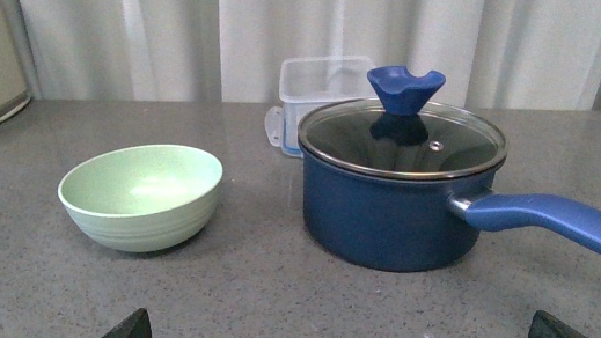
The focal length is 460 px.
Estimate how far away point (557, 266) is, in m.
0.368
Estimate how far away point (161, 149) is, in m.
0.441
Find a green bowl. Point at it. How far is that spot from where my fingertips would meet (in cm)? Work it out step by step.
Where the fingertips would meet: pixel (328, 322), depth ≈ 10.0 cm
Green bowl: pixel (144, 198), depth ≈ 43.8 cm
Forward = object depth − fingertip depth = 43.8 − 10.0 = 33.8 cm
Right of the fingertips ≈ -14.9 cm
Down from the fingertips ≈ -4.2 cm
Straight-line distance = √(forward² + right² + down²) = √(33.8² + (-14.9)² + (-4.2)²) = 37.2 cm
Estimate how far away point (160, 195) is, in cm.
44.2
